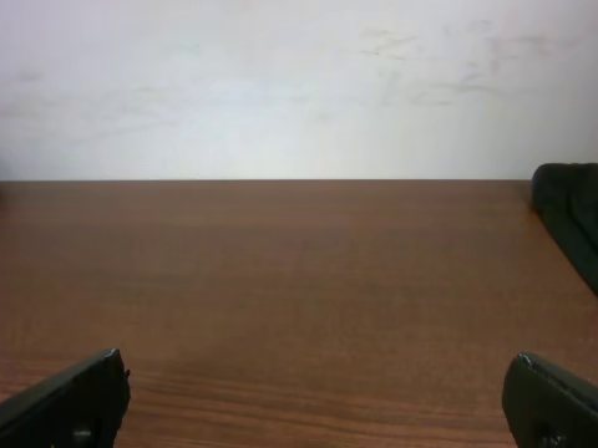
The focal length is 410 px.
- How far into the scene is point [360, 311], counting from the camera? Answer in millimetres.
- Approx. 364 mm
- Taking depth into account, what's the distance between point [567, 258] and point [150, 182]? Answer in millimetres.
- Approx. 602 mm
- Guess how far point [181, 153] is from the lens. Answer in millimetres.
- Approx. 650 mm
- Tell me which of point [339, 357] and point [131, 304] is more distant from the lens.
- Point [131, 304]
- Tell me the distance from the viewpoint to point [60, 270]. Answer in millimetres.
- Approx. 468 mm
- Find the distance between point [150, 182] and the camera. Answer in millimetres.
- Approx. 680 mm
- For this image, determine the depth of point [567, 258]. Answer in millimetres.
- Approx. 409 mm
- What's the distance between point [60, 270] and point [131, 304]? Answer in millimetres.
- Approx. 127 mm
